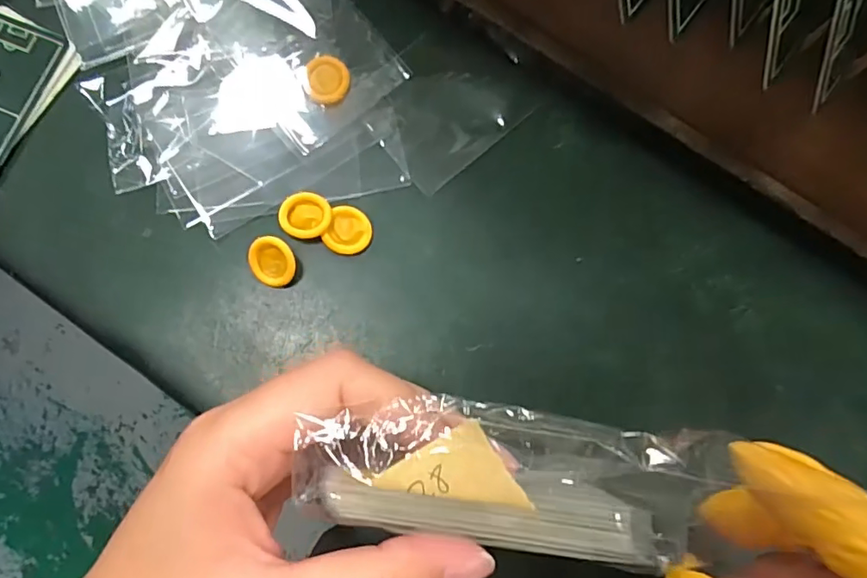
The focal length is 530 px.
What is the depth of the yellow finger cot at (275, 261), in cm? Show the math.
Endpoints: (272, 235), (272, 287)
True span ≈ 2.1 cm
Span in pixels = 287 - 235 = 52 px
Distance = focal length * true span / span in pixels = 530 * 2.1 / 52 = 21.4 cm
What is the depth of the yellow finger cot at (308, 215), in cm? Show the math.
Endpoints: (277, 215), (332, 215)
True span ≈ 2.2 cm
Span in pixels = 332 - 277 = 55 px
Distance = focal length * true span / span in pixels = 530 * 2.2 / 55 = 21.2 cm
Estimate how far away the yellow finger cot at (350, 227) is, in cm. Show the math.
Endpoints: (321, 236), (373, 236)
True span ≈ 2.1 cm
Span in pixels = 373 - 321 = 52 px
Distance = focal length * true span / span in pixels = 530 * 2.1 / 52 = 21.4 cm
